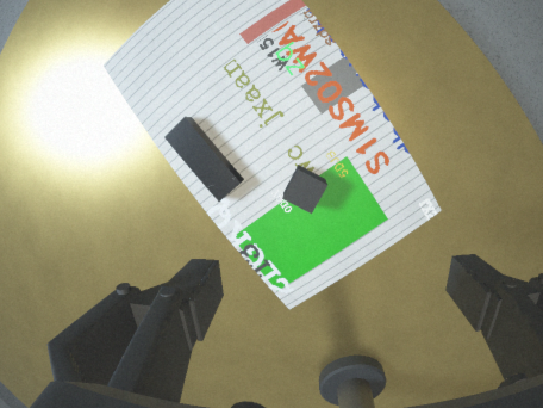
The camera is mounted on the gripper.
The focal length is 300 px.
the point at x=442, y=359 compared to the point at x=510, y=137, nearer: the point at x=510, y=137
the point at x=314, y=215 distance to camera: 296 millimeters
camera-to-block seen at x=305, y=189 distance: 260 millimeters
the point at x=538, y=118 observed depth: 941 millimeters
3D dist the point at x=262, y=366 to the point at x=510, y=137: 412 millimeters
